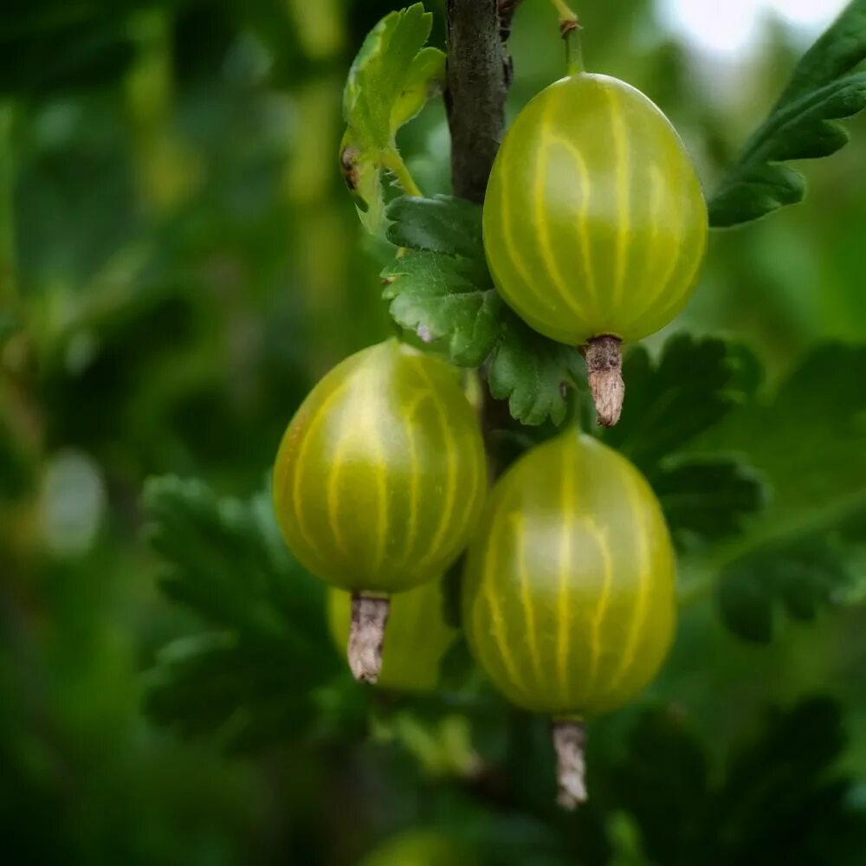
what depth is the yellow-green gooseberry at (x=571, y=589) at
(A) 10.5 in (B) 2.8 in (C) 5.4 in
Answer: (C) 5.4 in
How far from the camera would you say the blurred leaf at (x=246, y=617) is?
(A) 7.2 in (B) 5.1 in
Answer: (A) 7.2 in
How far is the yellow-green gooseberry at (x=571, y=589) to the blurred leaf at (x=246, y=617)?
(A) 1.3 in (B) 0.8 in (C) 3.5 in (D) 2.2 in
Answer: (D) 2.2 in
